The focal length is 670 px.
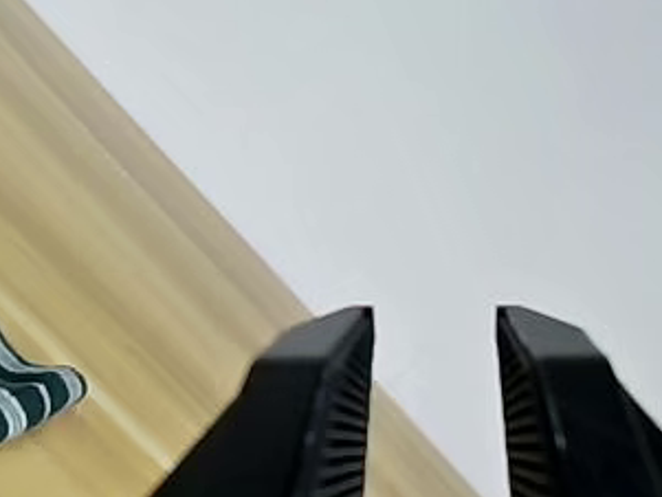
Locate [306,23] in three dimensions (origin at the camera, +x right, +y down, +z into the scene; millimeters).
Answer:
(-22, -215, 650)

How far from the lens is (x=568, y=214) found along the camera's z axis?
663 millimetres

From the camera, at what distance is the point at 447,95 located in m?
0.653

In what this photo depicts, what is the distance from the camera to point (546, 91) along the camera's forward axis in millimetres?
646

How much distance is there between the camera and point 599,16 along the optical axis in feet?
2.073

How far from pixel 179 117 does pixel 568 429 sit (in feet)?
2.125

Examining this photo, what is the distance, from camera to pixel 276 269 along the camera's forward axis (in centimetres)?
69.1

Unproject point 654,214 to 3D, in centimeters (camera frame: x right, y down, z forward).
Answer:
(32.6, -3.4, 65.9)

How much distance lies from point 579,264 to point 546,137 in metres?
0.134

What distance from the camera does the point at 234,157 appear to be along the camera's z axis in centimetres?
67.4

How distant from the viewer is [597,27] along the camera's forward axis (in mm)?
634

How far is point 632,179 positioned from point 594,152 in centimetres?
4.7

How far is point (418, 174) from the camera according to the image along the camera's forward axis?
2.186 ft

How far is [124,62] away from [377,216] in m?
0.286

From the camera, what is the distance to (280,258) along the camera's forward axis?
0.687 metres

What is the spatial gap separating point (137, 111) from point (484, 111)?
13.39 inches

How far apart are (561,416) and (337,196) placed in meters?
0.614

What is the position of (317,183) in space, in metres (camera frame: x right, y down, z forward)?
(-0.012, -0.065, 0.673)
